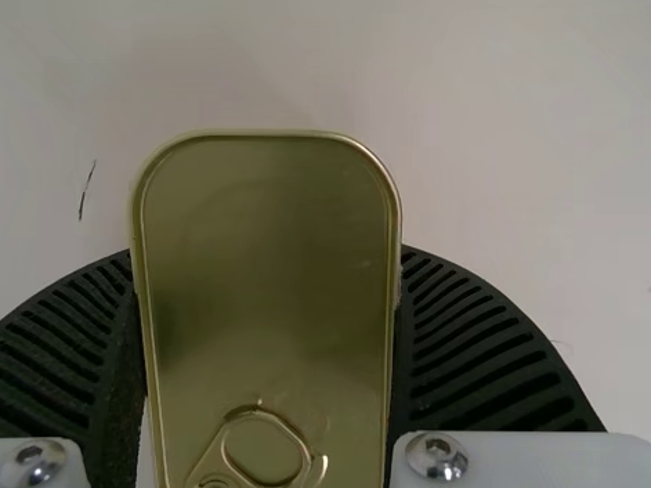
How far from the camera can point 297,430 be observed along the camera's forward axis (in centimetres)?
11.5

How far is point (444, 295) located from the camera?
0.110 meters

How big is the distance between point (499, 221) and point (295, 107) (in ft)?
0.253

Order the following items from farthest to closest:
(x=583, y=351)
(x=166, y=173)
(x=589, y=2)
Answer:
(x=583, y=351) > (x=589, y=2) > (x=166, y=173)

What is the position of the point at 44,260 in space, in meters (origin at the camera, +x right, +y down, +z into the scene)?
(-0.107, 0.006, 0.201)

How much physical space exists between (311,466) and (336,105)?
112 millimetres

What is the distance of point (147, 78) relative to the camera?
0.183 m

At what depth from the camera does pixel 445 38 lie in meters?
0.170

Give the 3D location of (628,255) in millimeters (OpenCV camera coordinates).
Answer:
(98, 4, 176)

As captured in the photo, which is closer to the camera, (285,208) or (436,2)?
(285,208)

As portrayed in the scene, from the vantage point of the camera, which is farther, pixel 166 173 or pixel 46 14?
pixel 46 14

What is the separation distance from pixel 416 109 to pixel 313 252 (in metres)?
0.087

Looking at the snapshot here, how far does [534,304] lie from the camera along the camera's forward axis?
182mm

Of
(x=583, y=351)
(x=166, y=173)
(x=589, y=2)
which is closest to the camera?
(x=166, y=173)

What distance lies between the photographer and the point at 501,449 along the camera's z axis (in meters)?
0.067

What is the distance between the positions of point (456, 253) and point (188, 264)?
103 millimetres

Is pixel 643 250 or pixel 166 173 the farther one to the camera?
pixel 643 250

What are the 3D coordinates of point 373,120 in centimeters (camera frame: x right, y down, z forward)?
(1.6, -4.0, 17.7)

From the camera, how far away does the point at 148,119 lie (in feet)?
0.608

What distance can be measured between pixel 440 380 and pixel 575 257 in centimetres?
11.0

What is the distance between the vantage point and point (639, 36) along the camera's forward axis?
0.164 m

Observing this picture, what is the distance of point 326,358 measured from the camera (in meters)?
0.112

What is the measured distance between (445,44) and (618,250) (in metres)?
0.086
